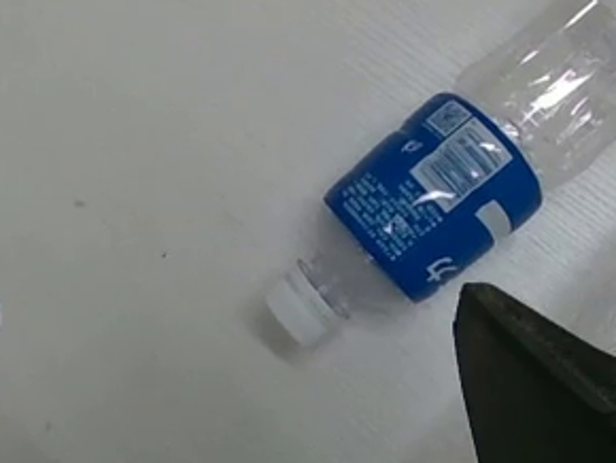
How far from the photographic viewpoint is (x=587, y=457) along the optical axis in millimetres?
93

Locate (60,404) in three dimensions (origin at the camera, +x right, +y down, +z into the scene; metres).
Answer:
(-0.117, 0.081, 0.388)

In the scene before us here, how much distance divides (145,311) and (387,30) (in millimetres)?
175

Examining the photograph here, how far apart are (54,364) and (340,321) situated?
137 millimetres

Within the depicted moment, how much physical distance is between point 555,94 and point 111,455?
0.844 ft

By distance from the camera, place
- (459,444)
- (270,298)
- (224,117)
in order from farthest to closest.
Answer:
(224,117) → (459,444) → (270,298)

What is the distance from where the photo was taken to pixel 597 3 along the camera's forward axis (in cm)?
36.6

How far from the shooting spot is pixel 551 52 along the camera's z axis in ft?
1.198

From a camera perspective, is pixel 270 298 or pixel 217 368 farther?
pixel 217 368

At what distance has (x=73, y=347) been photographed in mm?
390

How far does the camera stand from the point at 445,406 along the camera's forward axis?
37.5 centimetres

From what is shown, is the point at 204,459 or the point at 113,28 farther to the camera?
the point at 113,28

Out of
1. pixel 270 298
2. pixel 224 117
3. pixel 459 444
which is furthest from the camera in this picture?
pixel 224 117

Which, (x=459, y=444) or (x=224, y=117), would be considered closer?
(x=459, y=444)

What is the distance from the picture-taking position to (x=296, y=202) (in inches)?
15.35

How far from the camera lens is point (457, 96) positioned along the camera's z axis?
33.8cm

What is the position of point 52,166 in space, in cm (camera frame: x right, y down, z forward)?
(-12.6, -3.2, 40.0)

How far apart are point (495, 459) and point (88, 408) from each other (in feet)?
0.966

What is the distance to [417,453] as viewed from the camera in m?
0.374

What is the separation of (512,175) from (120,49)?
0.200 metres

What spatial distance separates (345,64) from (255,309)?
12.2 centimetres

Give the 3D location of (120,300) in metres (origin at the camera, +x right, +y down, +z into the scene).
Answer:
(-0.089, 0.033, 0.391)

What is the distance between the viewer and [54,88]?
0.405m
